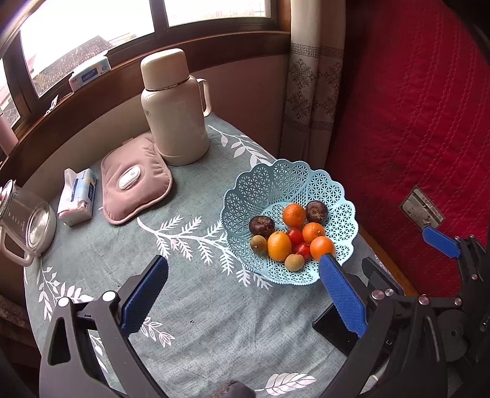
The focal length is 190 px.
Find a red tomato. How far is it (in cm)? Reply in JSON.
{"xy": [302, 249], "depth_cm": 26.9}
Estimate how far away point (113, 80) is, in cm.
34.5
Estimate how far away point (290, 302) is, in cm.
24.5
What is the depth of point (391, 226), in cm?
81.7
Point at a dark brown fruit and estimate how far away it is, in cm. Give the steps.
Pixel: (262, 226)
Endpoints: (249, 222), (274, 229)
Span in pixels = sqrt((274 - 249)^2 + (229 - 222)^2) = 26 px
Actual span: about 4.1 cm
Distance from the camera = focal length * actual span / span in pixels = 190 * 4.1 / 26 = 30.0 cm
